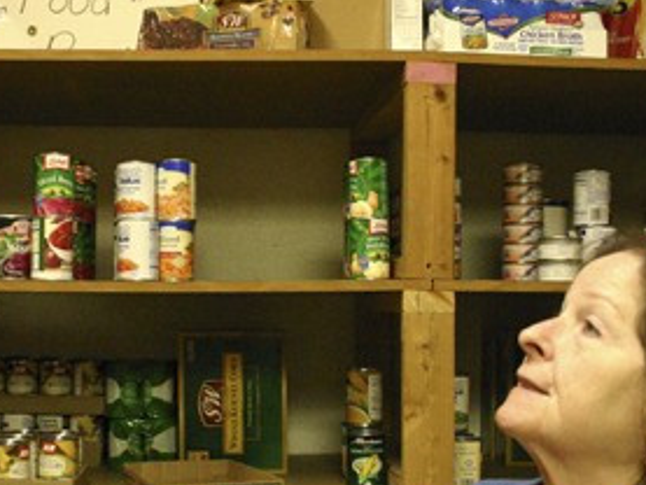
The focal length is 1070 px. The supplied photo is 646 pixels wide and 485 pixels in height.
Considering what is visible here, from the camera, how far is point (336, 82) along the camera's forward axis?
2.23m

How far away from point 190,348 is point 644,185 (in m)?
1.22

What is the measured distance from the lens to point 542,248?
2.17 m

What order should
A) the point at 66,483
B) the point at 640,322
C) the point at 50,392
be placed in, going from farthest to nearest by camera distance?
the point at 50,392 > the point at 66,483 > the point at 640,322

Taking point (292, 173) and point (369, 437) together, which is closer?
point (369, 437)

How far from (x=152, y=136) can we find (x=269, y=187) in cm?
32

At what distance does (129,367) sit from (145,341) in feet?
0.80

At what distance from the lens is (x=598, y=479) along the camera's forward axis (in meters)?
1.30

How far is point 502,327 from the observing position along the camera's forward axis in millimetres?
2675

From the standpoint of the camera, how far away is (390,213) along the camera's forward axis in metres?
2.38

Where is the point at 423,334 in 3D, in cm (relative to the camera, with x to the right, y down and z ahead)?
(19, 18, 204)

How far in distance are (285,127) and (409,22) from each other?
592mm

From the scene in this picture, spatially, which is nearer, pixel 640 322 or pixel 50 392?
pixel 640 322

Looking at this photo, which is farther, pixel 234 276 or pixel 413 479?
pixel 234 276

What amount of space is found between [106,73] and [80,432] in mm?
786

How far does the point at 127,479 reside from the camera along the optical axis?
2.27 metres

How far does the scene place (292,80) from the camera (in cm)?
221

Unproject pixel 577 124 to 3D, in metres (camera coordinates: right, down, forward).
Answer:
(0.61, -0.28, 2.64)

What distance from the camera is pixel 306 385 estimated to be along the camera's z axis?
267 cm

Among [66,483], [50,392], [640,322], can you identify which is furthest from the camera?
[50,392]

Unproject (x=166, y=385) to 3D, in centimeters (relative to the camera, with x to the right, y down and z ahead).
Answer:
(-36, 33, 242)

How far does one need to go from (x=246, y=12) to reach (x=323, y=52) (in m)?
0.18

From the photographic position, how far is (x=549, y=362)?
134 cm
